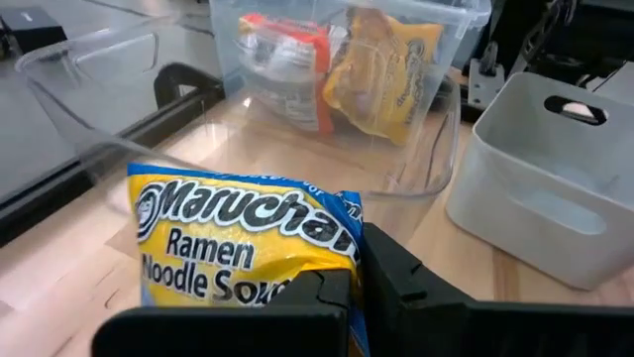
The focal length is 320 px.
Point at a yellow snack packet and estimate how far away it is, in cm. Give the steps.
Pixel: (372, 88)
Endpoints: (360, 128), (397, 21)
Apparent size = √((397 - 360)² + (128 - 21)²) = 113 px
True size ≈ 10.2 cm
Distance from the camera = focal length × true size / apparent size = 320 × 10.2 / 113 = 28.9 cm
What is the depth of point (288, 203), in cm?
9.3
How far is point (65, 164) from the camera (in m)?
0.252
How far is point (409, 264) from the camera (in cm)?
7.6
